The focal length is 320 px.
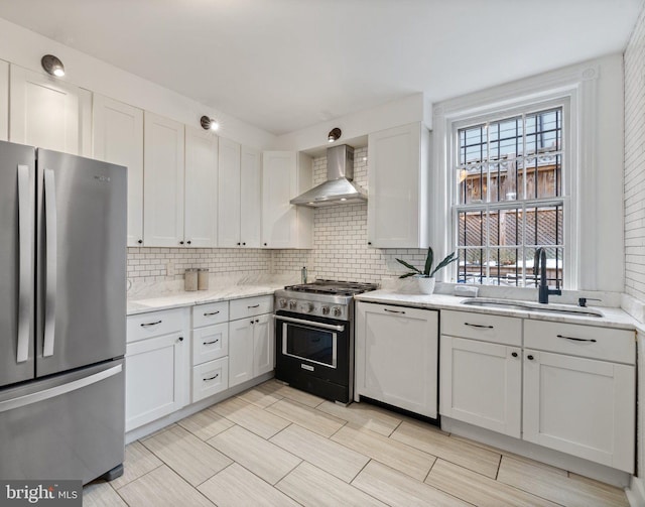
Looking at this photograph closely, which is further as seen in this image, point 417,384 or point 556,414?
point 417,384

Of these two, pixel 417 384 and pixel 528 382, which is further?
pixel 417 384

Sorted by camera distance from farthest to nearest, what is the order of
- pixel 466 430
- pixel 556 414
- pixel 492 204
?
pixel 492 204, pixel 466 430, pixel 556 414

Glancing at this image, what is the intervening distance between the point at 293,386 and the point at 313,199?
6.46 ft

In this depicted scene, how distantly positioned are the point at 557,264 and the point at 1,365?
3739mm

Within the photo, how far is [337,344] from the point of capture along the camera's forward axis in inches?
113

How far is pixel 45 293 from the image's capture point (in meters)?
1.62

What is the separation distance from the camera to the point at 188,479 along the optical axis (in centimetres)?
191

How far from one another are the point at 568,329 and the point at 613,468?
0.82 m

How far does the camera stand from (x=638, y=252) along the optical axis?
79.9 inches

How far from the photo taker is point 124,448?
201cm

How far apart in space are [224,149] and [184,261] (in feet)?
4.06

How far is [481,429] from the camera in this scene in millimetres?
2322

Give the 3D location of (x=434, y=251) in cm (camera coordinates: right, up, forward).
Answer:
(111, 2, 314)

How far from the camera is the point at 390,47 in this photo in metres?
2.30

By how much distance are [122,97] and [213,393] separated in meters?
2.57

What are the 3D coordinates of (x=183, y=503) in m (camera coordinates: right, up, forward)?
(-0.75, -1.35, 1.72)

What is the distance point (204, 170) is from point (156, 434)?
230 cm

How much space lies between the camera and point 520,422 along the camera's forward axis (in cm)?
212

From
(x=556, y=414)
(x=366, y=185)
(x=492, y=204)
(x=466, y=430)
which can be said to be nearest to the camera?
(x=556, y=414)

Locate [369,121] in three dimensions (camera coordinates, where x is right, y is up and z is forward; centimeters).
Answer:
(48, 135, 326)

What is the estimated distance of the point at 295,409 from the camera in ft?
9.09
